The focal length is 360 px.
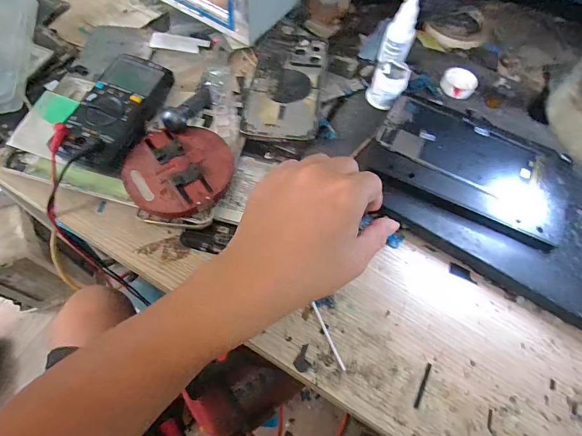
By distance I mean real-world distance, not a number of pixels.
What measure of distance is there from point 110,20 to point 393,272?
1.447 ft

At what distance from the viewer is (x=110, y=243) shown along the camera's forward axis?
31.9 centimetres

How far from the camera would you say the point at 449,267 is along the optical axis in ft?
1.087

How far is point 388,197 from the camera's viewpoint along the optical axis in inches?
13.21

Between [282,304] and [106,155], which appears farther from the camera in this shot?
[106,155]

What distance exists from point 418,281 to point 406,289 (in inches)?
0.55

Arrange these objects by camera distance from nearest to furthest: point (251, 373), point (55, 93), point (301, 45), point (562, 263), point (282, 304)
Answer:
1. point (282, 304)
2. point (562, 263)
3. point (55, 93)
4. point (301, 45)
5. point (251, 373)

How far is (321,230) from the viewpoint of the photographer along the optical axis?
0.750 feet

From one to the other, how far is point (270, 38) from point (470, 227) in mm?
314

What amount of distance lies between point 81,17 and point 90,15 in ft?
0.034

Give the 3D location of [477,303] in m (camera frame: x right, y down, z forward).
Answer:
(0.166, 0.076, 0.319)

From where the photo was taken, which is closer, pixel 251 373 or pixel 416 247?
pixel 416 247

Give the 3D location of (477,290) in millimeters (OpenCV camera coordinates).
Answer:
(168, 65, 323)

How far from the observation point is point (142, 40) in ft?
1.374

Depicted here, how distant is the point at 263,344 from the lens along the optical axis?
0.953ft

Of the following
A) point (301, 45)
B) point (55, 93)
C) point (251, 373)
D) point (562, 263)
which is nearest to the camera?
point (562, 263)

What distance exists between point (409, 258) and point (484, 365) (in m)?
0.104

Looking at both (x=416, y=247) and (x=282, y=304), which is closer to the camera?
(x=282, y=304)

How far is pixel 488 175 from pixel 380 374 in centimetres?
20.3

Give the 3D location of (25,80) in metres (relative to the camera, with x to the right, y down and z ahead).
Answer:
(-0.271, -0.141, 0.365)

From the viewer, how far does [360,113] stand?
375 millimetres

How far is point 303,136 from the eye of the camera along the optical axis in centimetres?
35.2

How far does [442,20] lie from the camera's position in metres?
0.497
